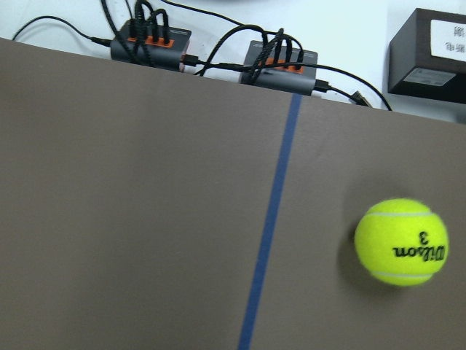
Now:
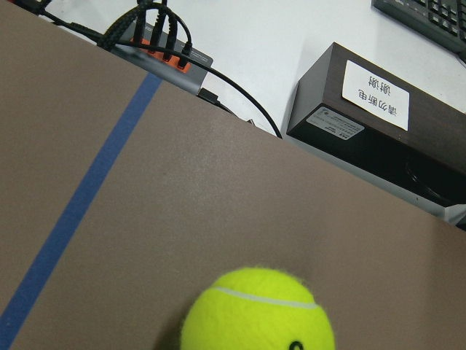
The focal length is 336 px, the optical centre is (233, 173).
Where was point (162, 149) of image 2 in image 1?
[313, 140]
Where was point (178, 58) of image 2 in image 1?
[295, 66]
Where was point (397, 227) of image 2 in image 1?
out of view
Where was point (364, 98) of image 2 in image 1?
[452, 49]
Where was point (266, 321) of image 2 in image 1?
[404, 224]
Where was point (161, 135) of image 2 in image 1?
[310, 132]
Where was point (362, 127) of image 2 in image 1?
[454, 74]
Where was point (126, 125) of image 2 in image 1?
[289, 131]
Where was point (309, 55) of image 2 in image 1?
[395, 16]
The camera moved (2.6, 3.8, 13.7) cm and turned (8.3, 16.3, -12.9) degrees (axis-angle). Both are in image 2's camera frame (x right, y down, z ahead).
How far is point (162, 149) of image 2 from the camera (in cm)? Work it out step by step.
Match in image 1: (313, 140)
Lens distortion: small
Without the rotation = (313, 140) rotated by (-8.3, -16.3, 12.9) degrees = (216, 196)
Parallax in x = 216 - 162 = 54 px
Pixels from centre = 216 - 233 = -17 px
Depth = (focal length * move right - pixels from centre * move ahead) / parallax = (336 * 2.6 - (-17) * 13.7) / 54 = (873.6 - (-232.9)) / 54 = 1106.5 / 54 = 20.5 cm
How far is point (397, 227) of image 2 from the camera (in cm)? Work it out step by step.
Match in image 1: out of view, so can't triangulate
Depth by eye ~ 24.4 cm
